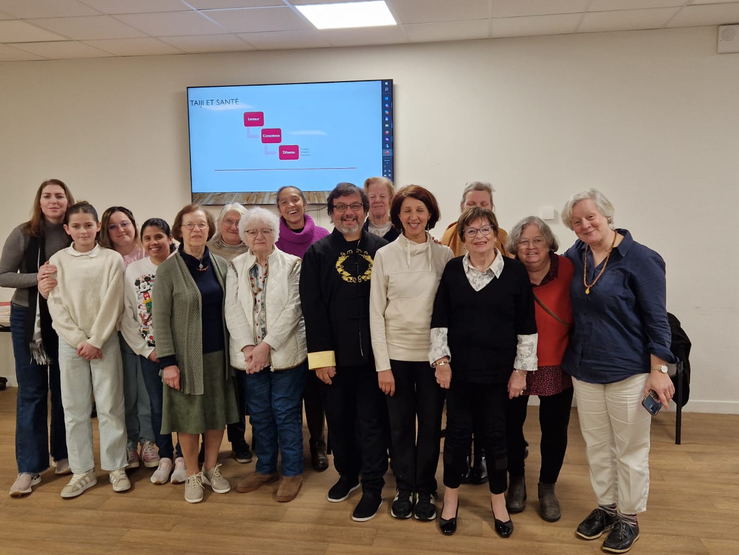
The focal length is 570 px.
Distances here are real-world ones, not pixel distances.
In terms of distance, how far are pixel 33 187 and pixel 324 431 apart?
11.0 feet

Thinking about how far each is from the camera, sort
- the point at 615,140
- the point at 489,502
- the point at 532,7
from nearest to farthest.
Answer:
the point at 489,502 < the point at 532,7 < the point at 615,140

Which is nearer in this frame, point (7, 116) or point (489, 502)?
point (489, 502)

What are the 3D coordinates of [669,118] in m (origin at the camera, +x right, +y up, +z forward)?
(2.20, 1.17, 4.21)

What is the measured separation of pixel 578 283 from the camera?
2467 mm

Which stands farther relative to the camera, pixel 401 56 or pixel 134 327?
pixel 401 56

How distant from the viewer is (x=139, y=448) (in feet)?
10.9

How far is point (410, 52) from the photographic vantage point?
443 cm

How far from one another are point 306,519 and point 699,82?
395 centimetres

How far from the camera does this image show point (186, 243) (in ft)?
9.22

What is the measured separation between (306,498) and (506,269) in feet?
5.12

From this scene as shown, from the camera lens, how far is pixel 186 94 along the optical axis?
15.5 feet

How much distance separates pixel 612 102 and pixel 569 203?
227cm

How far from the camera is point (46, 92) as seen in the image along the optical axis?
485cm

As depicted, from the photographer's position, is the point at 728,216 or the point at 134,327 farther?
the point at 728,216

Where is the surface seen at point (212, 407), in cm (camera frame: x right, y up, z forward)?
(-80, -66, 292)

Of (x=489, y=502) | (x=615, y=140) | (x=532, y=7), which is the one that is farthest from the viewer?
(x=615, y=140)

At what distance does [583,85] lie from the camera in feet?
14.1

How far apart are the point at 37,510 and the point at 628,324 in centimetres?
294

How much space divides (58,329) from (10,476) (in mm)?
1001

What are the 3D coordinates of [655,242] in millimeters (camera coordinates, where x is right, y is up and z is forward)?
(2152, 268, 4344)

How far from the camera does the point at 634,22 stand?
3.96 meters

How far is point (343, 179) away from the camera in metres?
4.60
